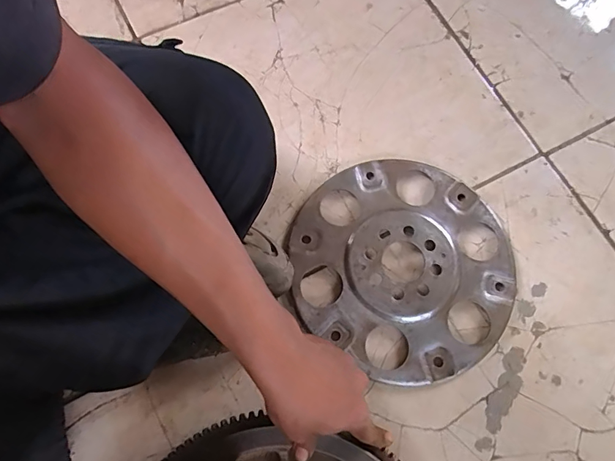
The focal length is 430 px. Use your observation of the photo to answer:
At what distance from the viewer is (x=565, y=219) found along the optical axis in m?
0.53

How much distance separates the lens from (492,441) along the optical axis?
454 millimetres

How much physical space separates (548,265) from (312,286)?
286mm

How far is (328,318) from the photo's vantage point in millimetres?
478

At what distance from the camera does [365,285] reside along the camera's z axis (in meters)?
0.49

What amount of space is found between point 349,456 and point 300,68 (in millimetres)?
479

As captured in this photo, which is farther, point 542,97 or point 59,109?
point 542,97

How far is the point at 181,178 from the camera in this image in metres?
0.29

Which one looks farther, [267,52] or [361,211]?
[267,52]

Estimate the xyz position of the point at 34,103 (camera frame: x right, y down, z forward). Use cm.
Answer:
(-16.1, -7.5, 25.1)

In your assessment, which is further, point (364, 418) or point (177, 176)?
point (364, 418)

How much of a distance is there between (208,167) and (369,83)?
13.49 inches

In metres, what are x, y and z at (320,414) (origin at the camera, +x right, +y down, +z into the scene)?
(0.010, 0.144, 0.332)

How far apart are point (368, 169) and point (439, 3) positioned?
0.29 metres

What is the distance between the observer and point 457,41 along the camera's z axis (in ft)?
2.02

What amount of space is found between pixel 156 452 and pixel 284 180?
33.6 cm

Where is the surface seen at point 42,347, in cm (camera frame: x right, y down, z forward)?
(-23.4, 10.3, 37.7)

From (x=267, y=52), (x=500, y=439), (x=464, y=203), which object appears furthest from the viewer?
(x=267, y=52)

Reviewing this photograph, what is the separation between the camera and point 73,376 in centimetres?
39.1

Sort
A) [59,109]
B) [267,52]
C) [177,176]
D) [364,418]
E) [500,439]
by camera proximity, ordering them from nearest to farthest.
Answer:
[59,109]
[177,176]
[364,418]
[500,439]
[267,52]

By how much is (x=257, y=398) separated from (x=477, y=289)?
0.28m

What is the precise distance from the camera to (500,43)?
60.5 centimetres

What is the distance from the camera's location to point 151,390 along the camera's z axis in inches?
18.04
